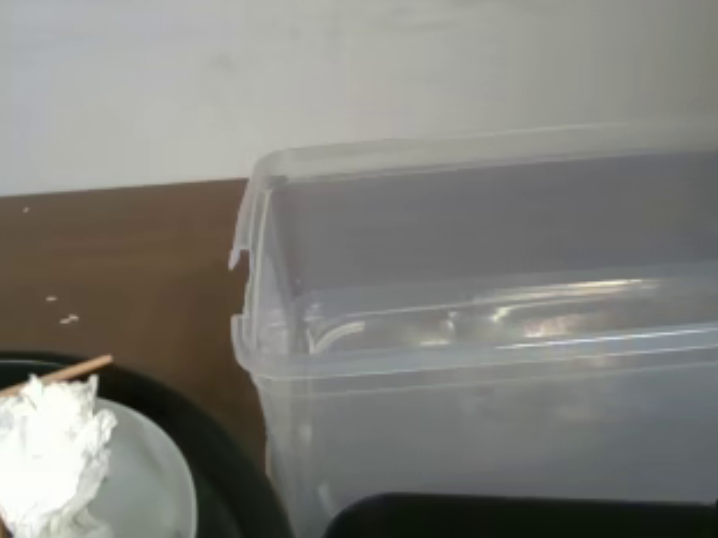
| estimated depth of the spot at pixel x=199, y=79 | 58.5 cm |
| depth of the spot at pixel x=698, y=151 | 39.9 cm |
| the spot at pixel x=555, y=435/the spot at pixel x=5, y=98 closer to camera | the spot at pixel x=555, y=435 |
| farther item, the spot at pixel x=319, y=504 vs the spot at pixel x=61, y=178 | the spot at pixel x=61, y=178 |
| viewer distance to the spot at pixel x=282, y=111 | 60.1 cm |
